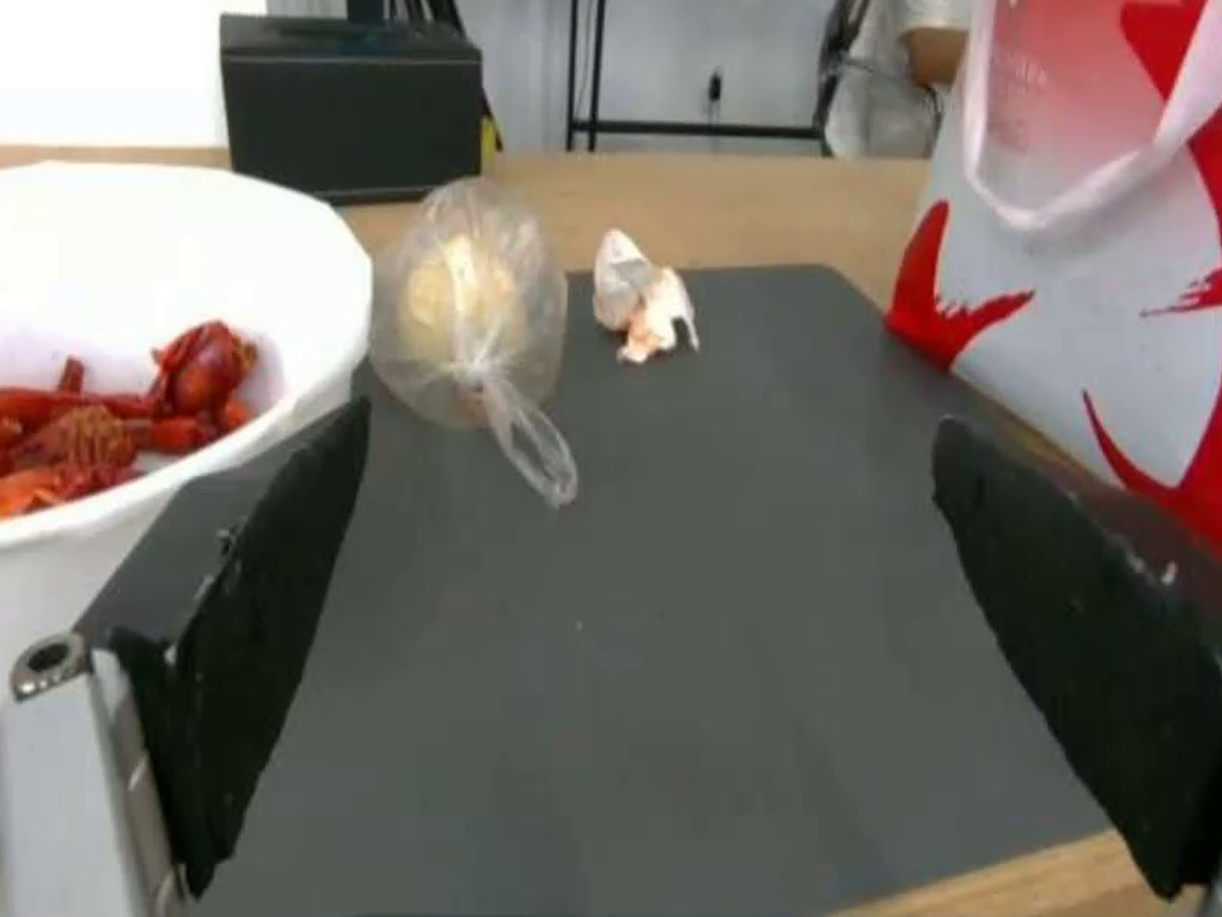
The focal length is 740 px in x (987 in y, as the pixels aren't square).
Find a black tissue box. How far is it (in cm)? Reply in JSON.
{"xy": [347, 111], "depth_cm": 58.9}
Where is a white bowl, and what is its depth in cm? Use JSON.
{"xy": [3, 270], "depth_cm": 32.8}
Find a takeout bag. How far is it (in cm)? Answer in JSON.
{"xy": [1110, 267], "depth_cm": 35.3}
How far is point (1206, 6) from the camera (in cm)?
26.9
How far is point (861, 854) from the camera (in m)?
0.240
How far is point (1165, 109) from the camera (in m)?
0.311
